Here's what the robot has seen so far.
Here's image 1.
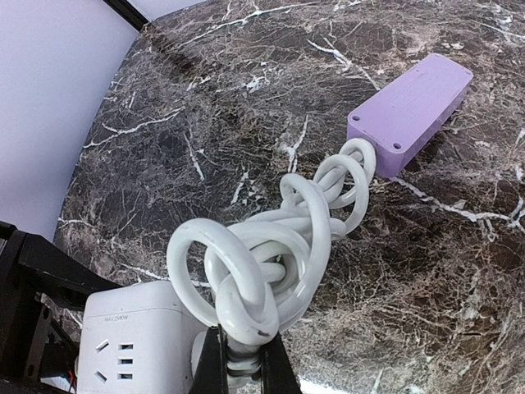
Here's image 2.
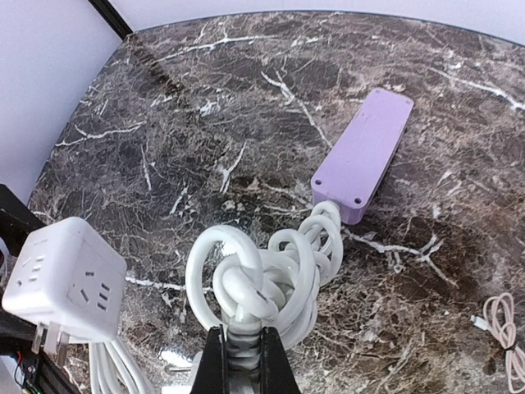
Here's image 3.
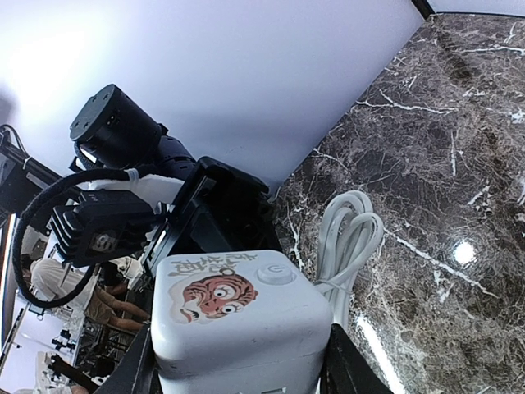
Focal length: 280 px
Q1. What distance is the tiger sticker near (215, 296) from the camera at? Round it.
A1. Roughly 0.09 metres from the viewpoint.

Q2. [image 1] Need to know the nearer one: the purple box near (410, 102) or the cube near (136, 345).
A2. The cube is closest.

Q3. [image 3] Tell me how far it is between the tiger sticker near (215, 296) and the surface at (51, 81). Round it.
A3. Around 0.72 metres, point to point.

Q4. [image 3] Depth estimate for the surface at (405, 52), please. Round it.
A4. That's 0.56 metres.

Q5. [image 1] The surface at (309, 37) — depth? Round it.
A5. About 0.33 metres from the camera.

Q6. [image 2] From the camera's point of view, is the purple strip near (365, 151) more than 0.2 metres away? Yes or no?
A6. yes

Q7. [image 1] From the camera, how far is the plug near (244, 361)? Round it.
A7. 0.08 metres, roughly.

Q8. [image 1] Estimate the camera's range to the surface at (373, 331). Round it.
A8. About 0.21 metres.

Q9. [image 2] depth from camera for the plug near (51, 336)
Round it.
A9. Maybe 0.11 metres.

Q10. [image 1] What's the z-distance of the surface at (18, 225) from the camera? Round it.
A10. The depth is 0.44 metres.

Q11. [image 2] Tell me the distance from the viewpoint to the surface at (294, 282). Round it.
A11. Around 0.10 metres.

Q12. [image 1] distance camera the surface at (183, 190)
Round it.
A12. Its depth is about 0.35 metres.

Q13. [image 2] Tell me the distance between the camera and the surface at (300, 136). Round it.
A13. That's 0.32 metres.

